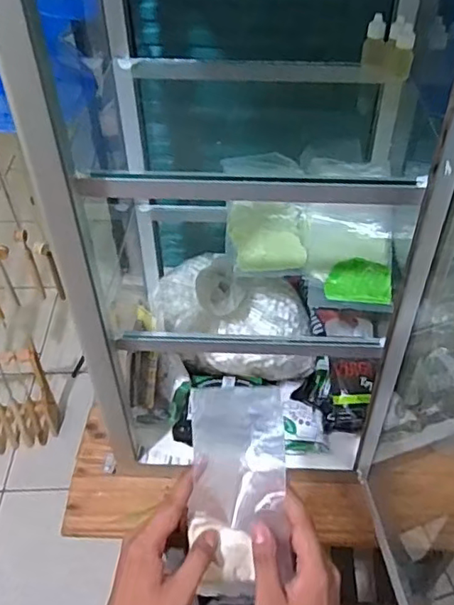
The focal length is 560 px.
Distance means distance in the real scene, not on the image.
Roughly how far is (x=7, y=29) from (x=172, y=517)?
39.7 centimetres

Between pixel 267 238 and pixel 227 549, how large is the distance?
1.207ft

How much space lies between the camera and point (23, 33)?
36.4 cm

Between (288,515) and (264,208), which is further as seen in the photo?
(264,208)

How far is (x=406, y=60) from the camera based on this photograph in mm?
573

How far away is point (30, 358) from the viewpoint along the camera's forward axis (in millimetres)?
1586

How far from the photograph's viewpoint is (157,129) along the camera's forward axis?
802 millimetres

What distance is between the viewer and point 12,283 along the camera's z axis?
55.51 inches

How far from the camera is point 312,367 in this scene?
79.9cm

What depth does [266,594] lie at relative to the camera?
48.3 centimetres

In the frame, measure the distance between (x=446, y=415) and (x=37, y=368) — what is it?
1.180 metres

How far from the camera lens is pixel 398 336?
1.776 ft

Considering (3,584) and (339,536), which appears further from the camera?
(3,584)

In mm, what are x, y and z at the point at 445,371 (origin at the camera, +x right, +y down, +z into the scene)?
(296, 93, 756)

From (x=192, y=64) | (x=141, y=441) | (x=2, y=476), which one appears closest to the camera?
(x=192, y=64)

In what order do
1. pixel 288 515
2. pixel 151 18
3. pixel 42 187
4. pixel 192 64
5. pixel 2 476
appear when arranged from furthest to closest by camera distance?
pixel 2 476 > pixel 151 18 > pixel 192 64 > pixel 288 515 > pixel 42 187

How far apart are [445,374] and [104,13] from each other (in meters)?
0.615

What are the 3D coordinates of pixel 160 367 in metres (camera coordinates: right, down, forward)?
(-0.086, 0.085, 0.751)

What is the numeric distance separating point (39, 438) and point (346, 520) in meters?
1.184

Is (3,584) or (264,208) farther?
(3,584)

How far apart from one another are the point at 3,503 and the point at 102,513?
3.248ft

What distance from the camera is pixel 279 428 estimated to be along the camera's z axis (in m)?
0.542

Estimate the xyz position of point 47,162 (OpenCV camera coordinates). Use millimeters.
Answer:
(-139, -109, 434)
